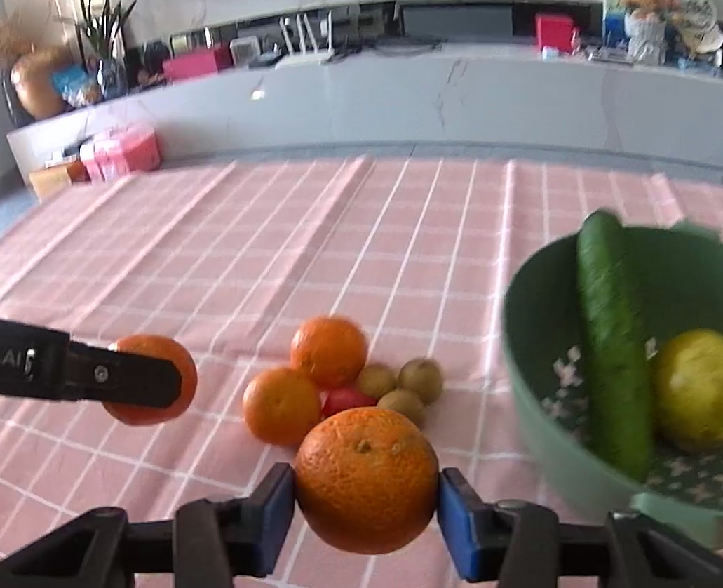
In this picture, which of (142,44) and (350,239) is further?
(142,44)

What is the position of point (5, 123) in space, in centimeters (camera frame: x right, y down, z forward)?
(-185.5, -96.1, 220.1)

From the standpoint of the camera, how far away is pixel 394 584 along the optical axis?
212 mm

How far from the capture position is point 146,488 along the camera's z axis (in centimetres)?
27.2

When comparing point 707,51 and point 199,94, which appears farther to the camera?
point 199,94

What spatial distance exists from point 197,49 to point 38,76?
0.74 m

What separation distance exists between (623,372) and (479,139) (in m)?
1.55

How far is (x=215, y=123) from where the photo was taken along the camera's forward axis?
1829mm

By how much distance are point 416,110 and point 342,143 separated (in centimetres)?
28.6

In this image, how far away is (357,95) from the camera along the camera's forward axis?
1662mm

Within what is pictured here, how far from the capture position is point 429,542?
0.23 meters

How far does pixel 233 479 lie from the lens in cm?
27.2

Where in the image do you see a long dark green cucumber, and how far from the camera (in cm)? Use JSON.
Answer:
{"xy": [614, 345], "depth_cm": 23.2}

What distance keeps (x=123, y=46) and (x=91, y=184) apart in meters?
1.62

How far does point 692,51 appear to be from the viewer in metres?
1.38

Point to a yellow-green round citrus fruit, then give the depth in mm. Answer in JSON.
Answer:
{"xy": [703, 389], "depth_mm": 208}

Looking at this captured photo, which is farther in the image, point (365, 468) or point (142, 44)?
point (142, 44)

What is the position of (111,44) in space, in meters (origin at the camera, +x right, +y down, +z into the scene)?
(-1.050, -1.092, 1.879)

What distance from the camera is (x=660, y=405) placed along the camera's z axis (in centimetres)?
22.7

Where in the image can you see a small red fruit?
(342, 403)
